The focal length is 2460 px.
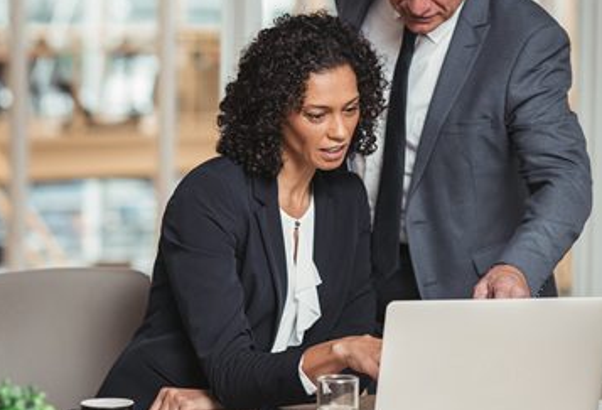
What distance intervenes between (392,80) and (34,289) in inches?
33.0

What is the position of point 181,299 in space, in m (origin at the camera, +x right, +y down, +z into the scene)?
(-0.20, 0.16, 4.13)

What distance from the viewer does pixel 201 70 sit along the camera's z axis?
877 centimetres

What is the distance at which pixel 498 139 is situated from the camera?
4746mm

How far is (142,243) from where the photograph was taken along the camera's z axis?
29.5ft

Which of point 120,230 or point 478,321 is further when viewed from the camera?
point 120,230

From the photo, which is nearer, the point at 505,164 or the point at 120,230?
the point at 505,164

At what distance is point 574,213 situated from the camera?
4604 millimetres

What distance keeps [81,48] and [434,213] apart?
14.4 feet

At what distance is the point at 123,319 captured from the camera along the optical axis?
5.06 metres

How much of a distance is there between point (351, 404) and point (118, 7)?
5.68 meters

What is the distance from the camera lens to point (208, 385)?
4231mm

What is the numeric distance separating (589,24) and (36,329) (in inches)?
103

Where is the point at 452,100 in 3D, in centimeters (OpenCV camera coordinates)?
(29, -20, 470)

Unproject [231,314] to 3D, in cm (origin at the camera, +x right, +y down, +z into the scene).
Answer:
(-11, 18, 408)

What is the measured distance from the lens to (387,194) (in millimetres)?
4729

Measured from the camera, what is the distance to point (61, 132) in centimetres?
885

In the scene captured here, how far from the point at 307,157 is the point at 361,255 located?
27cm

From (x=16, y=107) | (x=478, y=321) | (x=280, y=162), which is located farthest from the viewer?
(x=16, y=107)

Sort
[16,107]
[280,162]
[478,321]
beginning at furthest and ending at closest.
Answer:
[16,107] > [280,162] > [478,321]

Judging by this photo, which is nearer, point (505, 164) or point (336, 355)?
point (336, 355)

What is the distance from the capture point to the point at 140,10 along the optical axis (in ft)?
29.4

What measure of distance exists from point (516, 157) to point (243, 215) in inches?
31.3
